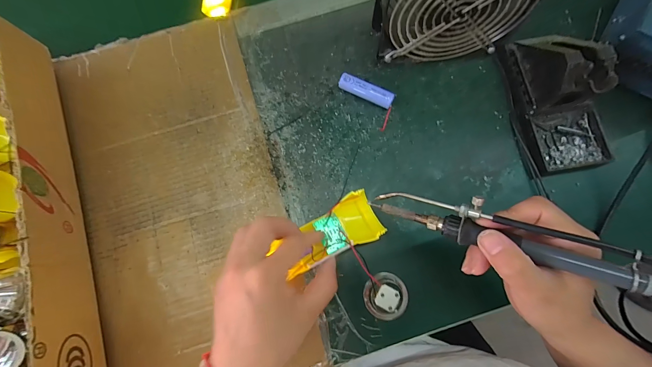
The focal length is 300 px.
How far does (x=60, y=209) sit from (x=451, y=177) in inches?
15.53

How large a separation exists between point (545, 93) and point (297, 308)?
0.32m

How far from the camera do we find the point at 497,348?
1.362 ft

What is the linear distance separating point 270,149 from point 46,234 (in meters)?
0.21

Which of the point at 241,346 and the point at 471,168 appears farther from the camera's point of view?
the point at 471,168

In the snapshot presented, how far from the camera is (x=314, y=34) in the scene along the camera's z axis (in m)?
0.36

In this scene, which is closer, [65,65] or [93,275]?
[93,275]

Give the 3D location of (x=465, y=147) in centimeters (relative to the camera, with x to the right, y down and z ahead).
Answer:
(15.7, -4.1, 33.2)

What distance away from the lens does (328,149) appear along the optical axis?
338mm

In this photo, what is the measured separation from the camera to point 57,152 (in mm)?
302

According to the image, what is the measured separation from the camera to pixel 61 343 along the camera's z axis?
0.763 feet

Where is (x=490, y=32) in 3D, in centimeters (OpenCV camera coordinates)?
(16.8, -15.5, 30.3)

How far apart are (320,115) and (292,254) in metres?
0.18

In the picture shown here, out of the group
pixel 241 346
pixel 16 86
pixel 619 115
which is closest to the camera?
pixel 241 346

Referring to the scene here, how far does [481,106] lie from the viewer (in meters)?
0.34

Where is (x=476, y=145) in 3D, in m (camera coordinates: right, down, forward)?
(0.169, -0.042, 0.332)

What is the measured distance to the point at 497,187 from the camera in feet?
1.06

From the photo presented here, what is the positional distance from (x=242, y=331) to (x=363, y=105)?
261 millimetres

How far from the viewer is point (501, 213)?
218 mm

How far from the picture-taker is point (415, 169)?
0.33 m

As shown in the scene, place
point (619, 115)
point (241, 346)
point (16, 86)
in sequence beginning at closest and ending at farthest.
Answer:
point (241, 346), point (16, 86), point (619, 115)

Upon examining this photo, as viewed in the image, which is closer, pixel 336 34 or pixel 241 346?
pixel 241 346

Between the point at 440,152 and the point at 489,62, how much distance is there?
0.398ft
